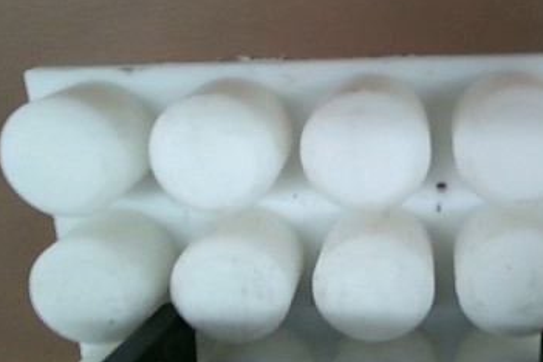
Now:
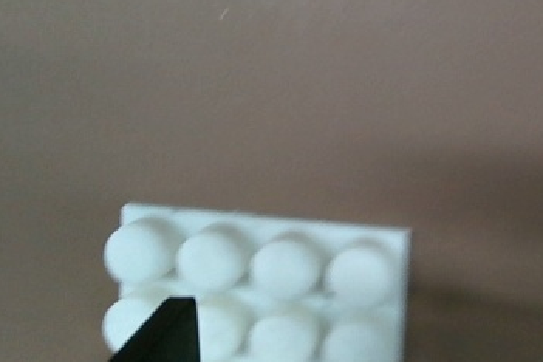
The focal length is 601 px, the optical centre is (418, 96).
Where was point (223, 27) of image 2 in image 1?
out of view
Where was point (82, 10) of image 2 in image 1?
out of view
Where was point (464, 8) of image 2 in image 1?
out of view
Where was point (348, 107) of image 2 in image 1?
out of view
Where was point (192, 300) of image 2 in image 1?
on the gripper
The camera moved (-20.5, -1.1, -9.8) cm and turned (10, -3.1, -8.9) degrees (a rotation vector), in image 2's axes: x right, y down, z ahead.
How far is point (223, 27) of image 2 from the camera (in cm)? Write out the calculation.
Same point in image 1: out of view, so can't triangulate
Depth ≈ 26.1 cm
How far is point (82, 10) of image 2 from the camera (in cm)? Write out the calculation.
Same point in image 1: out of view, so can't triangulate
Depth ≈ 26.6 cm
